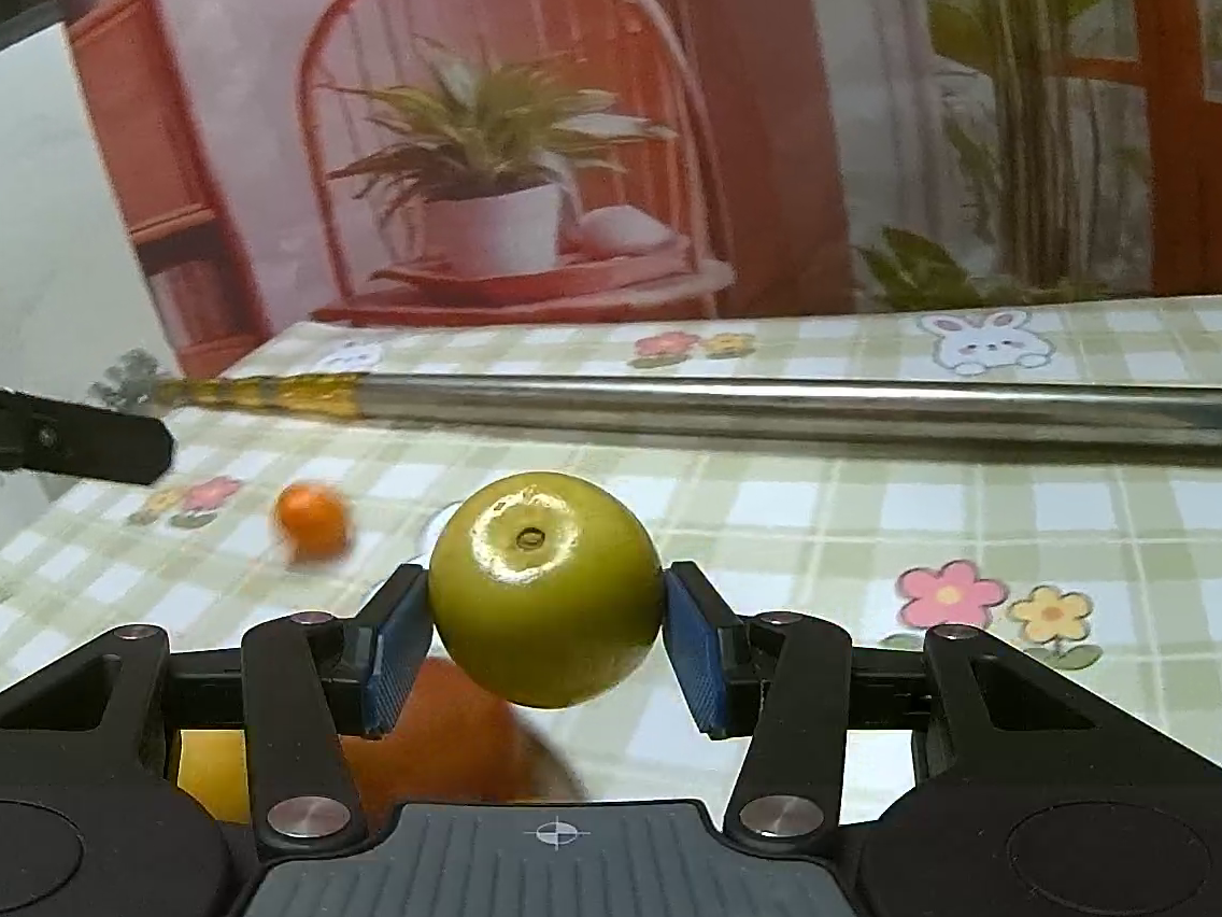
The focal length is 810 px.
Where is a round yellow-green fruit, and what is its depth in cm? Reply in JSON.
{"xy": [544, 575], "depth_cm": 12.6}
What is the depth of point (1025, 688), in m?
0.074
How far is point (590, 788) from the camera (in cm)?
23.6
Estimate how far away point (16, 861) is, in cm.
4.3
